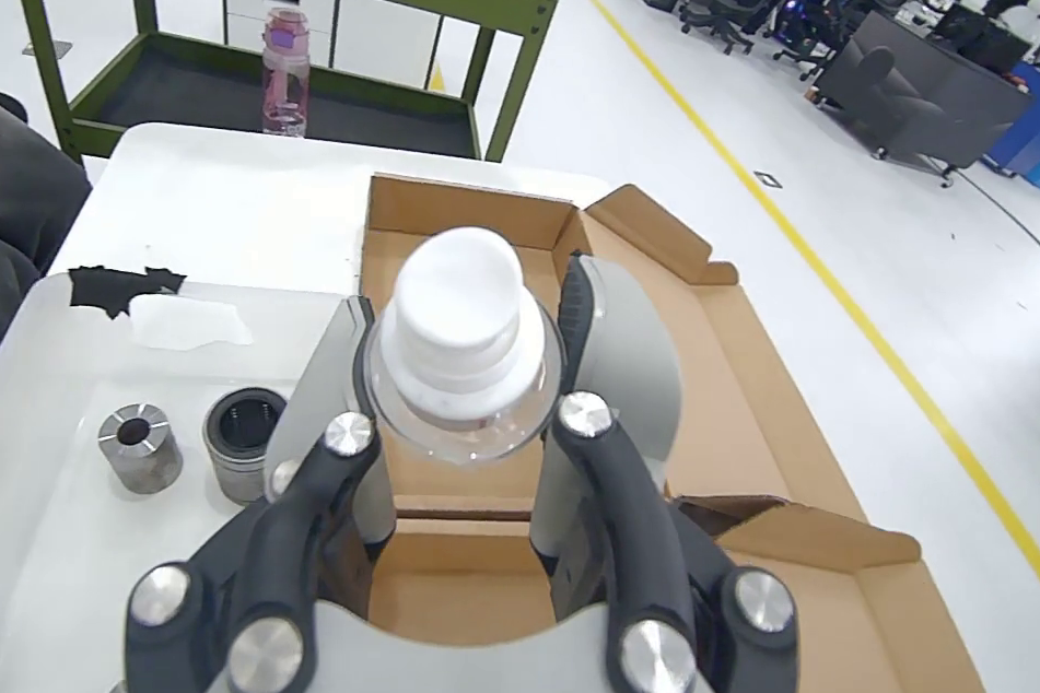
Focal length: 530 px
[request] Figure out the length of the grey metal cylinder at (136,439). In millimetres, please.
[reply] 60 millimetres
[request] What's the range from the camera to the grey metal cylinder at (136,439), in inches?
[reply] 12.6 inches
